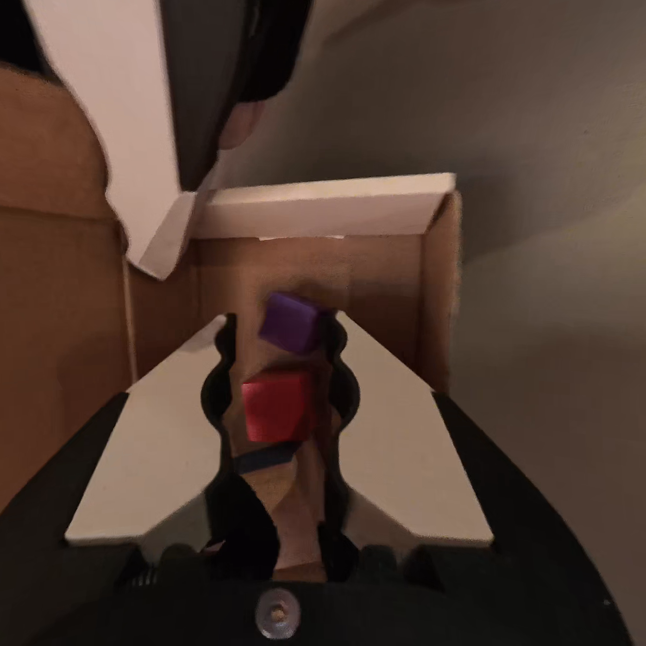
**Question:** Tell me the distance between the camera and the point at (x=329, y=35).
**Answer:** 15.7 cm

**Question:** The point at (x=329, y=35) to the point at (x=84, y=328), how far?
**Answer:** 14.5 cm

**Question:** Distance from camera to the point at (x=467, y=49): does it exceed 6 cm? Write 1 for yes and 0 for no.
**Answer:** 1

